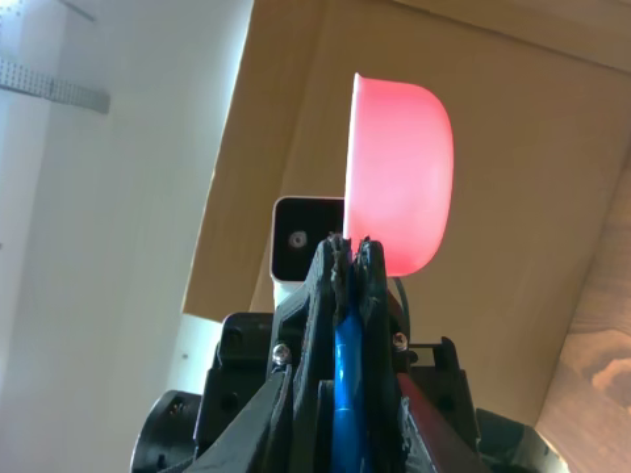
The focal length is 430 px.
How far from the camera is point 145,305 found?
225.7 centimetres

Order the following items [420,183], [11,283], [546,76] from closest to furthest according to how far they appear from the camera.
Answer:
[420,183] < [546,76] < [11,283]

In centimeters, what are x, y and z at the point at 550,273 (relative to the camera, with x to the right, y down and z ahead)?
(44.3, 7.0, 77.4)

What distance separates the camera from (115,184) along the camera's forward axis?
2172 mm

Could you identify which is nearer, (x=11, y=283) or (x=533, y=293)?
(x=533, y=293)

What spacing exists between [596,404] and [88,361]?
2.400 meters

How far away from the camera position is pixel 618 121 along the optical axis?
735mm

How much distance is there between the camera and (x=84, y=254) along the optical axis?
2243 mm

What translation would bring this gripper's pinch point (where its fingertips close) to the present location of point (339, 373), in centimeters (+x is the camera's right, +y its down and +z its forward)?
(-0.1, -0.7, -0.9)

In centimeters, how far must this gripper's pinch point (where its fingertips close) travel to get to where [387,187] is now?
6.2

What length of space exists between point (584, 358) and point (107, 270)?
7.121 feet

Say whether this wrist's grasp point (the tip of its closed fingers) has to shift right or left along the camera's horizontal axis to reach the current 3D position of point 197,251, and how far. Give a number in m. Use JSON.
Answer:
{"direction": "left", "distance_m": 0.246}

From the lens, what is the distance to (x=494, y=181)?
76.6 cm

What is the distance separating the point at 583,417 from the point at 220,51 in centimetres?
200.3

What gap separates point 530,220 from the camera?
2.516ft

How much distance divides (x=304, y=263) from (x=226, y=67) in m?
2.061

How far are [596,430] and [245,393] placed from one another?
2.305ft

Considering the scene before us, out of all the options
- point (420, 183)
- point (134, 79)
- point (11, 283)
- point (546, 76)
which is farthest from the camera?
point (11, 283)

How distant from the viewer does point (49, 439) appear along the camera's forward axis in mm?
2436

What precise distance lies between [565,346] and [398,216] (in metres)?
0.810

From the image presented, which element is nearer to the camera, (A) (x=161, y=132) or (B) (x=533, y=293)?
(B) (x=533, y=293)

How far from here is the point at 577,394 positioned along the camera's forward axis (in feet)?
2.283

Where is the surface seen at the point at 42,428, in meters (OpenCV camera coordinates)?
(-1.501, 1.063, 2.429)

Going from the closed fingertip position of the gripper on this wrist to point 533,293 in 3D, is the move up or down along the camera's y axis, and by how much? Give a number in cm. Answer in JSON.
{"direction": "down", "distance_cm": 7.4}

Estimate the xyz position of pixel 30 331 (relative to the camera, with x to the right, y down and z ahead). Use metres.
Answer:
(-1.505, 0.505, 2.339)

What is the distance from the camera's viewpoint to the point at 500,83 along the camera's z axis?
2.443ft
